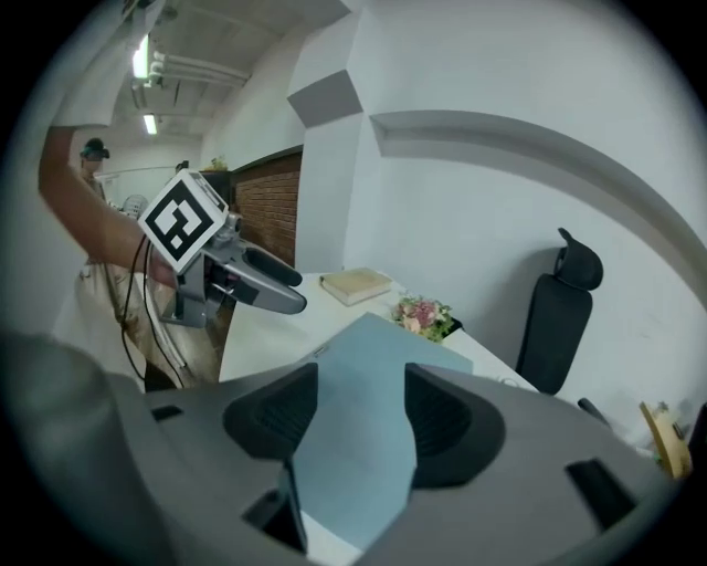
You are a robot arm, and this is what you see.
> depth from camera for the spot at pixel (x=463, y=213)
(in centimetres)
61.6 centimetres
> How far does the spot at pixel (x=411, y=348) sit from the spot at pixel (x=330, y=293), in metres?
0.331 metres
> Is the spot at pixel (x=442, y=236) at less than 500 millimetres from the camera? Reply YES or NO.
NO
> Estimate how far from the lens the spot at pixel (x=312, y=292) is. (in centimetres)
53.7 centimetres
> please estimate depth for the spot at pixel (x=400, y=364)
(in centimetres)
25.2 centimetres
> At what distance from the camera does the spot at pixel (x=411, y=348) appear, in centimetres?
28.8 centimetres
